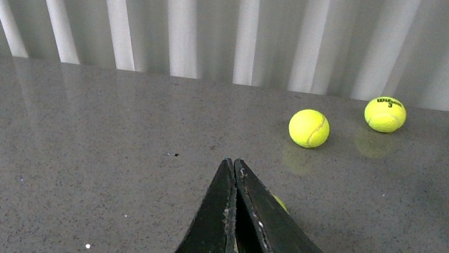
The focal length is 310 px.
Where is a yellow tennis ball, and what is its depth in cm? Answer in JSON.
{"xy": [309, 125], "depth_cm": 52.0}
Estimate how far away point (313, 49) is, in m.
0.670
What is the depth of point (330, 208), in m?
0.433
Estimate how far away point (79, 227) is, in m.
0.393
